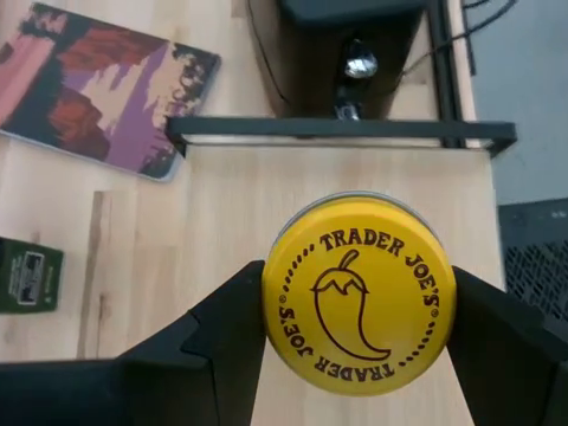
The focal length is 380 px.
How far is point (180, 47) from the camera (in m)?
0.42
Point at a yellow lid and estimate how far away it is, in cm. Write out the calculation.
Position in the image: (359, 310)
Edges: (359, 194), (359, 395)
Size in the image = 395 - 194 = 201 px
True size ≈ 4.9 cm
Depth = focal length * true size / size in the image = 380 * 4.9 / 201 = 9.3 cm
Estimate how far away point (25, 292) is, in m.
0.32
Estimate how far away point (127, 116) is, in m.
0.40
